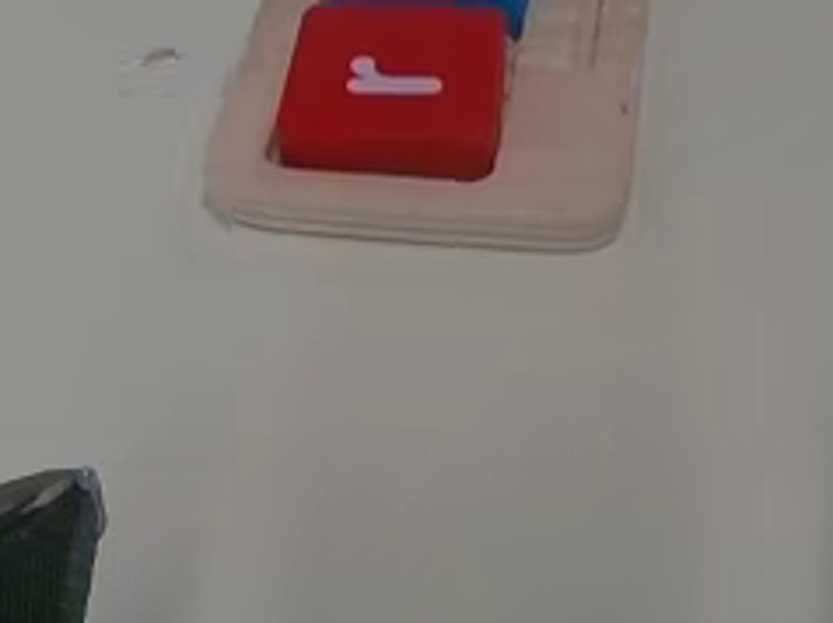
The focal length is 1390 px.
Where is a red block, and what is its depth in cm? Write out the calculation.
Pixel: (397, 89)
Edges: (288, 79), (501, 95)
Size in the image = sqrt((501 - 288)**2 + (95 - 79)**2) = 214 px
Actual size ~ 3.3 cm
Depth = focal length * actual size / size in the image = 1390 * 3.3 / 214 = 21.4 cm
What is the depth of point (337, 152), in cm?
20.5
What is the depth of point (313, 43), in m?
0.215
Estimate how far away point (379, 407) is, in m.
0.189
